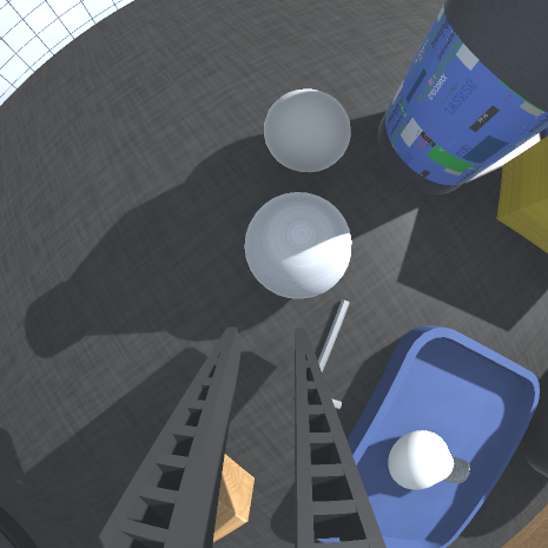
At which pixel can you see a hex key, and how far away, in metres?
(332,339), 0.133 metres

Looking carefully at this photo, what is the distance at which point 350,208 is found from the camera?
14.2 centimetres

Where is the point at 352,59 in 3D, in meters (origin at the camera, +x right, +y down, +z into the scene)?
(0.049, -0.138, 0.151)

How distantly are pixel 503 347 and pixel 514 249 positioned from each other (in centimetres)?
5.9

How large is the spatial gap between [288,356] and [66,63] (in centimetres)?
28.2

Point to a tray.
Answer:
(451,409)

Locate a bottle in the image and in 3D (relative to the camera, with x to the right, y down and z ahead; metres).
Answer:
[495, 68], at (0.063, -0.060, 0.054)

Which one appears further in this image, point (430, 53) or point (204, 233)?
point (204, 233)

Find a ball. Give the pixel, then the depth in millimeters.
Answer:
(298, 245), 98 millimeters

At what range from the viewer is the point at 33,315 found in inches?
5.58

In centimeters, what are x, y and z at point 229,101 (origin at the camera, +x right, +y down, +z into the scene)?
(-2.6, -9.8, 15.0)

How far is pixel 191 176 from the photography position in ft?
0.478

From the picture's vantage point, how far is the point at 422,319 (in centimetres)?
13.6

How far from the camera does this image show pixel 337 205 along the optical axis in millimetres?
142

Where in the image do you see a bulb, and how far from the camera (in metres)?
[424,461], 0.099 metres

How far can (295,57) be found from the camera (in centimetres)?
15.2

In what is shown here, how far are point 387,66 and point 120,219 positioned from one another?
18.7cm

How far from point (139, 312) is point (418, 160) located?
0.154 metres

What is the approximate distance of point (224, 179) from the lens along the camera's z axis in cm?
14.5

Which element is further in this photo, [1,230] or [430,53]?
[1,230]

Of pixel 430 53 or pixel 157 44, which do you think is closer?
pixel 430 53

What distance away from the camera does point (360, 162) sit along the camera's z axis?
144 mm
